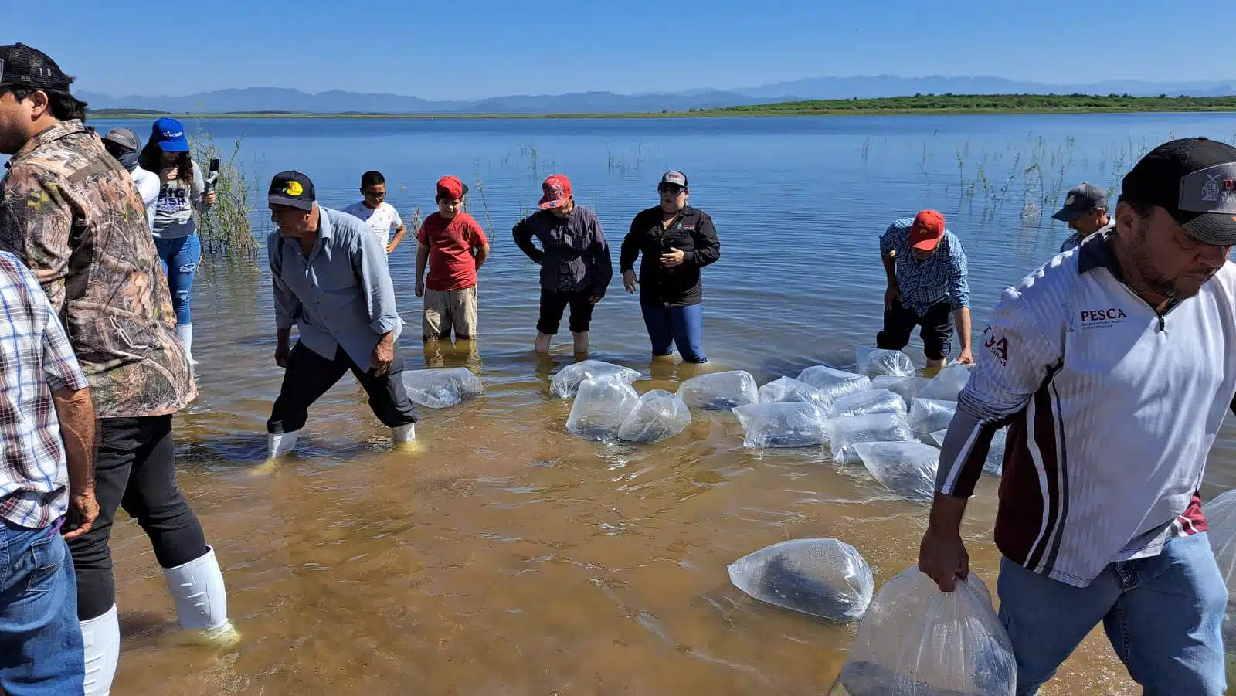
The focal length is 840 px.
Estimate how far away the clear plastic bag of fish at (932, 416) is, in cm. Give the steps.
Opposite edges: (907, 419), (952, 418)
Real size ≈ 28.5 cm
Apparent size = √((952 - 907)² + (419 - 418)²) = 45 px
Depth = focal length · real size / apparent size = 840 · 28.5 / 45 = 532.0 cm
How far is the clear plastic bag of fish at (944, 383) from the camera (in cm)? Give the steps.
Opposite edges: (915, 395), (972, 365)
Real size ≈ 43.6 cm
Apparent size = √((972 - 915)² + (395 - 365)²) = 64 px
Depth = focal length · real size / apparent size = 840 · 43.6 / 64 = 572.2 cm
